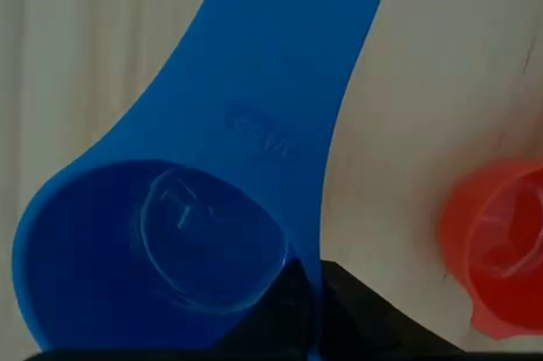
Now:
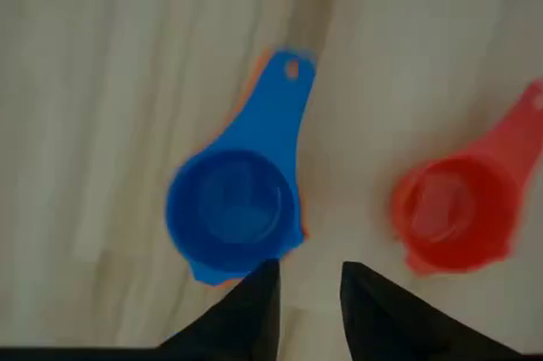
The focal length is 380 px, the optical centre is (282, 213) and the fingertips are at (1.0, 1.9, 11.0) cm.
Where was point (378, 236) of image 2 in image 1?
[425, 273]
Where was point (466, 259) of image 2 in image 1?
out of view
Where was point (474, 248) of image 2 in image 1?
out of view
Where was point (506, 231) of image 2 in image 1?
out of view
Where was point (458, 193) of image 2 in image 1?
[538, 204]
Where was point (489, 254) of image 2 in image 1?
out of view
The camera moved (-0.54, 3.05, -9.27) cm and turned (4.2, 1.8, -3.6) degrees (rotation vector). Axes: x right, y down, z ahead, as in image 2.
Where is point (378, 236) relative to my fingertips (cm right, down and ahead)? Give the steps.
Match in image 1: (425, 273)
Lens distortion: small
Corrected for the turn = (425, 273) rotated by (-4.2, -1.8, 3.6) degrees = (409, 310)
Shift in y = 310 - 236 = 74 px
Pixels from centre = 310 - 213 = 97 px
Depth = (focal length * move down - pixels from centre * move ahead) / shift = (380 * 3.05 - 97 * (-9.27)) / 74 = (1159 - (-899.19)) / 74 = 2058.19 / 74 = 27.8 cm
Right of the camera = (x - centre x) * depth / focal length = (378 - 282) * 27.8 / 380 = 7.0 cm
Down from the camera = (y - centre y) * depth / focal length = (236 - 213) * 27.8 / 380 = 1.7 cm
Offset = (right, down, depth) - fingertips = (7.0, 1.7, 27.8) - (1.0, 1.9, 11.0) = (6.0, -0.2, 16.8) cm
Between the fingers? no
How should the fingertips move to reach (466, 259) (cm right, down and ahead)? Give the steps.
Match in image 1: out of view, so can't triangulate
Estimated depth: about 24.7 cm
Right of the camera = (x - centre x) * depth / focal length = (466 - 282) * 24.7 / 380 = 12.0 cm
Down from the camera = (y - centre y) * depth / focal length = (259 - 213) * 24.7 / 380 = 3.0 cm
Offset = (right, down, depth) - fingertips = (12.0, 3.0, 24.7) - (1.0, 1.9, 11.0) = (11.0, 1.1, 13.7) cm
Between the fingers? no
